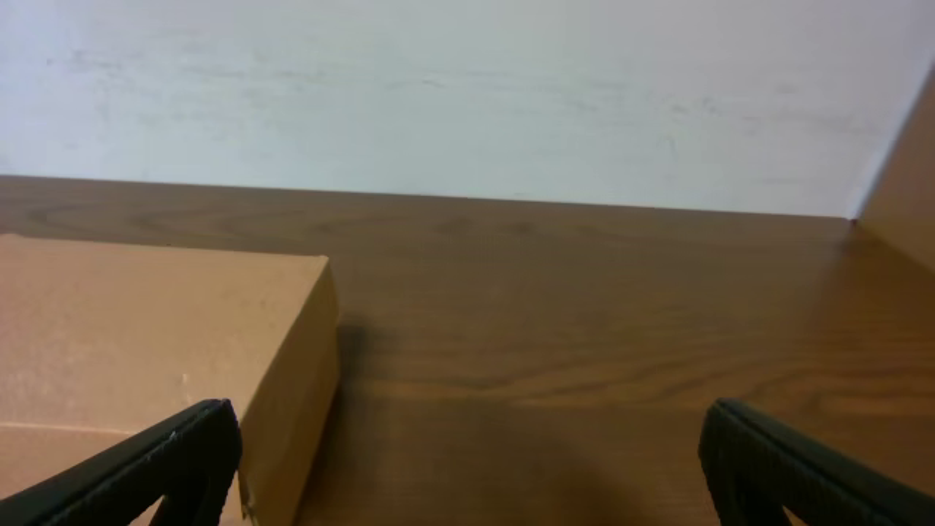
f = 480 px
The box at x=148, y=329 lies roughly 18.0 centimetres from the fingertips.
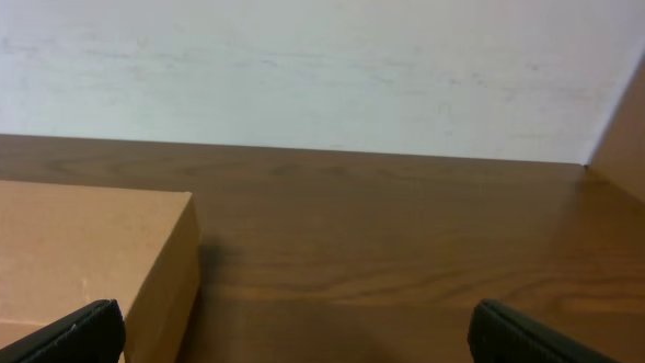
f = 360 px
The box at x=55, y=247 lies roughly 18.0 centimetres from the fingertips.
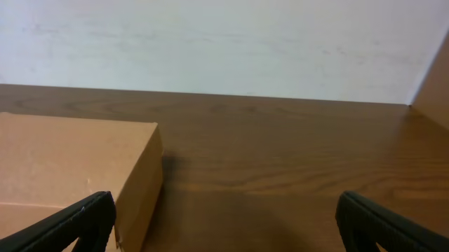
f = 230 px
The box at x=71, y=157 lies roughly 18.0 centimetres from the fingertips.
